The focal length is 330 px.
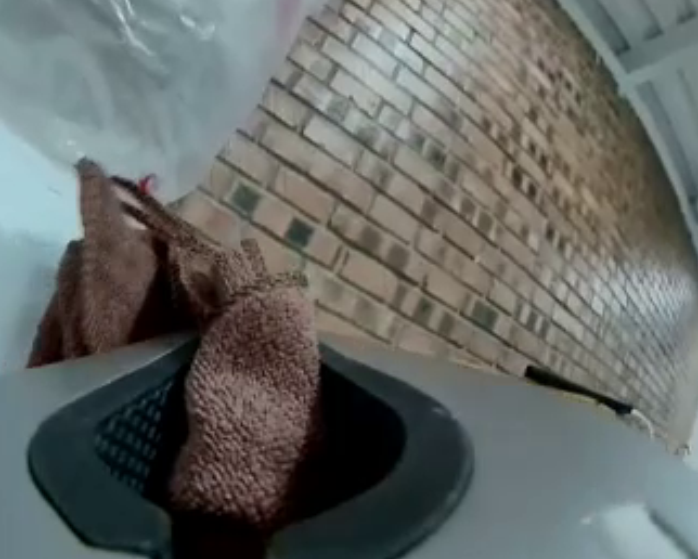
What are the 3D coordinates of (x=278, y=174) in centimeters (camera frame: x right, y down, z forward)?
(-11.5, -17.5, 52.8)

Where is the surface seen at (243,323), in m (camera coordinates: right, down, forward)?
(-0.027, 0.013, 0.086)

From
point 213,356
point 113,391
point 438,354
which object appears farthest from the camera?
point 438,354

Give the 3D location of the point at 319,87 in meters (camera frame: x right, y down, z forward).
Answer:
(-0.041, -0.356, 0.549)

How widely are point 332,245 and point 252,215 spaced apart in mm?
154

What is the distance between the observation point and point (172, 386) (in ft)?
0.27

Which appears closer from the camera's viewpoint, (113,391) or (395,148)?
(113,391)

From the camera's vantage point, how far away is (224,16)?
0.15 metres

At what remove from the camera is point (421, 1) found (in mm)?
671

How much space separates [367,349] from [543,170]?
1035 mm

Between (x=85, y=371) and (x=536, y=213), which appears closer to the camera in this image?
(x=85, y=371)

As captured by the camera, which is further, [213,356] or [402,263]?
[402,263]

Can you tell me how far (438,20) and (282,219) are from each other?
2.258 ft

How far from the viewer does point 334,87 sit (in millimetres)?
565

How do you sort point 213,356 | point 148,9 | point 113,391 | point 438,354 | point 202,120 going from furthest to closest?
point 438,354
point 202,120
point 148,9
point 213,356
point 113,391

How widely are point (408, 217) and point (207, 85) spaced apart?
54.1 centimetres

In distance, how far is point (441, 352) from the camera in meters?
0.74

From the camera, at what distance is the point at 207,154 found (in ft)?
0.69

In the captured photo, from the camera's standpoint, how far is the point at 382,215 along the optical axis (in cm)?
63.6

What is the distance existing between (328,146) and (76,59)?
498mm

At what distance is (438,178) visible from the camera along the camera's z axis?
2.307 ft

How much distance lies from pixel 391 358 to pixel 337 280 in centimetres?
50.3

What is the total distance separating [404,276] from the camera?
0.67 metres
